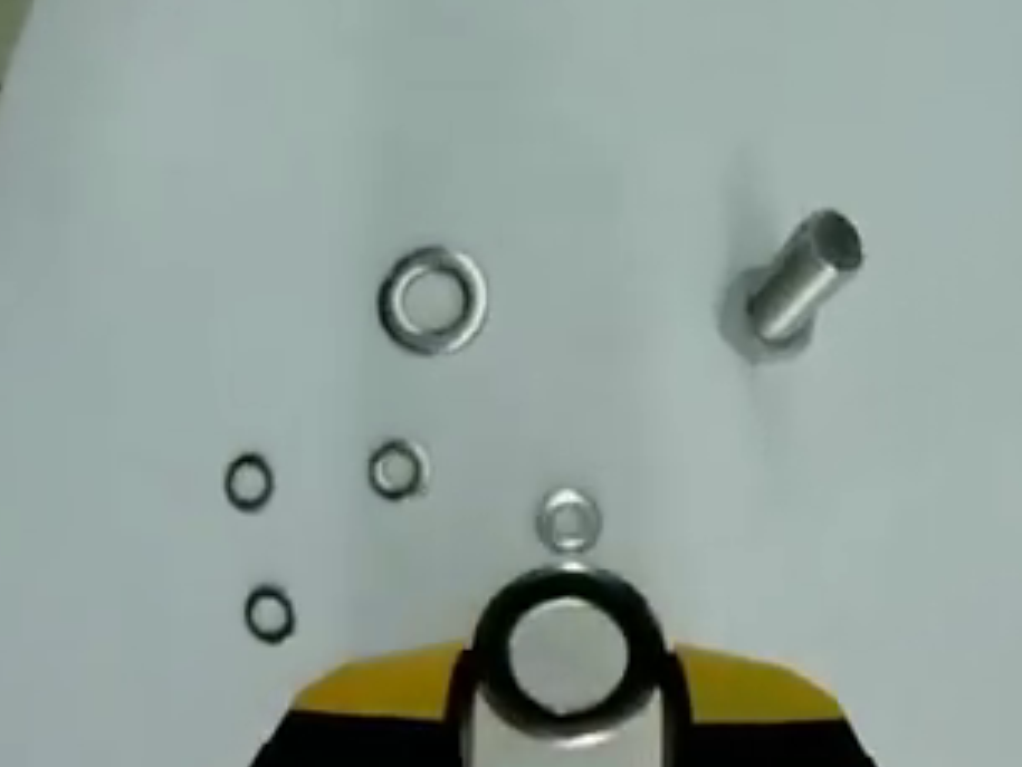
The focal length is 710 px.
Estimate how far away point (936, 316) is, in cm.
22.9
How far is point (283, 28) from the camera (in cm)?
26.2
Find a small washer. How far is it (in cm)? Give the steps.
Position in the image: (430, 262)
Opposite edges: (432, 246), (432, 353)
Size in pixels = 353 - 246 = 107 px
Physical size ~ 3.6 cm
Depth = focal length * physical size / size in pixels = 710 * 3.6 / 107 = 23.9 cm
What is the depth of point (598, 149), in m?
0.245
